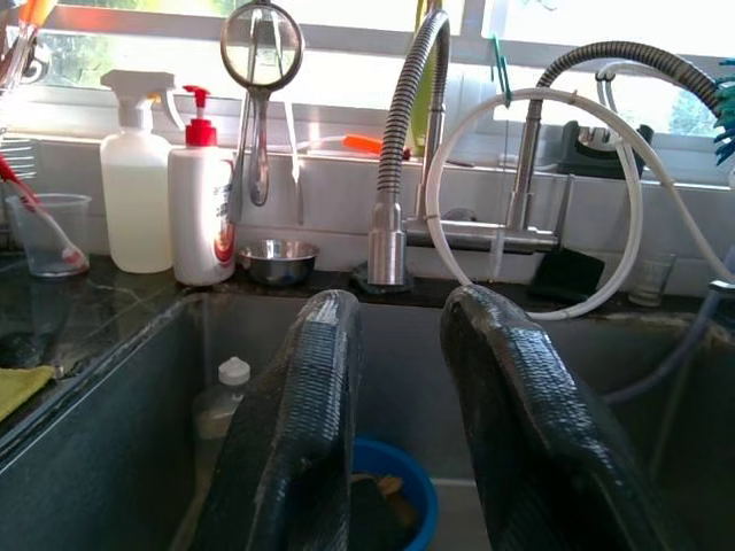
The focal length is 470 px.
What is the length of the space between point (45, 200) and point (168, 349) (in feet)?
0.767

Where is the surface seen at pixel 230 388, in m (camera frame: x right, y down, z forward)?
(-0.134, 0.108, 0.438)

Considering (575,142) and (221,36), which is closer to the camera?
(221,36)

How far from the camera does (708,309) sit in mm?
464

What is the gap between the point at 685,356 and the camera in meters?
0.473

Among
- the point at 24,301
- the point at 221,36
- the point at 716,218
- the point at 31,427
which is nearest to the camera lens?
the point at 31,427

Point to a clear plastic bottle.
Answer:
(221,402)

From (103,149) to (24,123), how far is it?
10.7 cm

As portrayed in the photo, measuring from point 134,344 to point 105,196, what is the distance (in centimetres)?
21.1

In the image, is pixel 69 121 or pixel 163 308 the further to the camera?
pixel 69 121

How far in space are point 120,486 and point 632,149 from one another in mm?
565

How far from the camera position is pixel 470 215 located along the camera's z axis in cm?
50.4

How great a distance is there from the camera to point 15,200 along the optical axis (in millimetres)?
429

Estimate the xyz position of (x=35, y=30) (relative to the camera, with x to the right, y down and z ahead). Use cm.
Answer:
(-32.1, -23.7, 43.5)

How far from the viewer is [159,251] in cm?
46.2

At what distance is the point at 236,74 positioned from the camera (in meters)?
0.453

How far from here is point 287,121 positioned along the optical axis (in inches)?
18.86

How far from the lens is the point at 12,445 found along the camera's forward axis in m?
0.231
